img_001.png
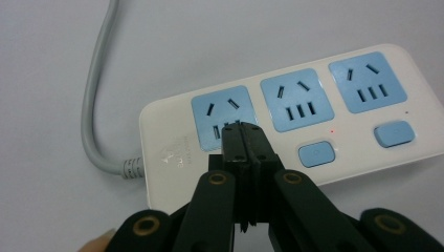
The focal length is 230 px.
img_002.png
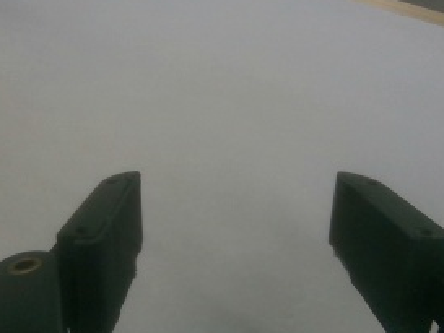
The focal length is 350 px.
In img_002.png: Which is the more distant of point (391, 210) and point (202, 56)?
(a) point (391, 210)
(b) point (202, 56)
(b)
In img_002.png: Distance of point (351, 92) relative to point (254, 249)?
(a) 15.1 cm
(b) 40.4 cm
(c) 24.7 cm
(a)
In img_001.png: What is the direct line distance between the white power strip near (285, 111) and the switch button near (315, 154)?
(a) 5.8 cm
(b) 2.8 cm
(b)
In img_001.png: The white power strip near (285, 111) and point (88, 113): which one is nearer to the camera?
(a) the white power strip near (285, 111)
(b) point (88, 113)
(a)
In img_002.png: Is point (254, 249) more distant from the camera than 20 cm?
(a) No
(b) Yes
(a)
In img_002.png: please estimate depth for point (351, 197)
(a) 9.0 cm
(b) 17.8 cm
(a)
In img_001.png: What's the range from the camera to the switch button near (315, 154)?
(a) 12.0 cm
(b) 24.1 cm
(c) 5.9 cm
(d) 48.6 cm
(a)
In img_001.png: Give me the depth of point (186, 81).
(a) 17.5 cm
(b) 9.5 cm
(a)
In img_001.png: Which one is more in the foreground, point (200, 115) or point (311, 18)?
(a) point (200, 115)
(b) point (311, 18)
(a)
